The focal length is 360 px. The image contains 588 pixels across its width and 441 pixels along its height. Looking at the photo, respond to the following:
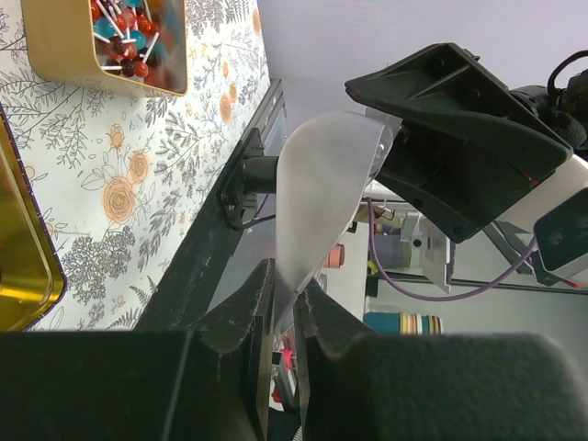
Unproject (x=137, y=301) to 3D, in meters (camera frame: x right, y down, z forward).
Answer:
(-0.147, 0.077, 0.353)

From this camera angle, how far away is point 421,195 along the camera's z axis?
24.1 centimetres

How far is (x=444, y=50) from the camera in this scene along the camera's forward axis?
21.7 cm

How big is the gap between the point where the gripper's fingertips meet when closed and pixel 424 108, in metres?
0.118

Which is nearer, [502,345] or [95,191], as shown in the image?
[502,345]

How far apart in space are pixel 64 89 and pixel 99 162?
0.195ft

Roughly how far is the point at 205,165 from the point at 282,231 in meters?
0.376

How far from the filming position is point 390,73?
210mm

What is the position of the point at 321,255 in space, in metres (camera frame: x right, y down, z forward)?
(0.011, 0.011, 0.121)

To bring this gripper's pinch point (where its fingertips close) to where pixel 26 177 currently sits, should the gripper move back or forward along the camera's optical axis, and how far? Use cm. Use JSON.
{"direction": "forward", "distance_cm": 2.6}

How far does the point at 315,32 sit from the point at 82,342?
758 millimetres

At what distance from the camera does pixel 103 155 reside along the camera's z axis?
0.978 ft

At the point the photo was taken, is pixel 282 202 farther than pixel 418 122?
No

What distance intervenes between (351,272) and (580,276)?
2843mm

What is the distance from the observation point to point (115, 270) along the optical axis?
0.319m

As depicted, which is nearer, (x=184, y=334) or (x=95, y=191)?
(x=184, y=334)

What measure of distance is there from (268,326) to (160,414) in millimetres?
84

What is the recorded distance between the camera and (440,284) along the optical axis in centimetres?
88.0

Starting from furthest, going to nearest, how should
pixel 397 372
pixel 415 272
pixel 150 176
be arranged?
pixel 415 272
pixel 150 176
pixel 397 372

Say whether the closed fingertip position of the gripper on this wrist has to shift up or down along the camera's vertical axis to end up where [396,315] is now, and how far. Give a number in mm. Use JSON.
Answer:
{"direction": "down", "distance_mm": 661}

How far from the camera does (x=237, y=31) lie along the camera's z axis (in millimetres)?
553

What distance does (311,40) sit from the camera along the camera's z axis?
697 millimetres

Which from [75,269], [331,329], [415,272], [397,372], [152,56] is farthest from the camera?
[415,272]

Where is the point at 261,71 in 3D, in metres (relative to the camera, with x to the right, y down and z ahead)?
(-0.047, -0.285, 0.671)

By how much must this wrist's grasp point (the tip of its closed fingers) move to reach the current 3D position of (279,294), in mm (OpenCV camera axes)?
(-1, 5, -30)

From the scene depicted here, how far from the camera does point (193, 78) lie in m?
0.432

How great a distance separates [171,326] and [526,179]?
37.2 cm
